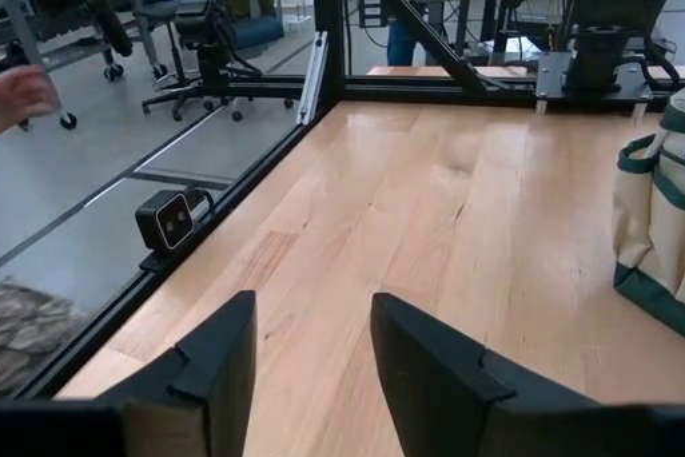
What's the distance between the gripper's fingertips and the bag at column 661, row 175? 0.302 meters.
